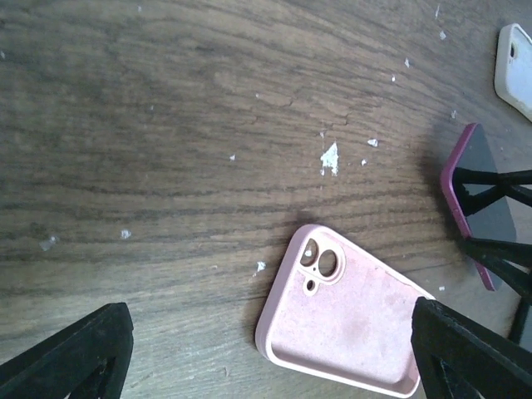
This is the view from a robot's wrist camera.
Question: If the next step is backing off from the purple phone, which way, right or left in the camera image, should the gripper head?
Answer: Left

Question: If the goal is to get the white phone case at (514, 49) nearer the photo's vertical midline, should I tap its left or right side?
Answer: Right

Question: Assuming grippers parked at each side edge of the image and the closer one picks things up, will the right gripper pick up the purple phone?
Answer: Yes

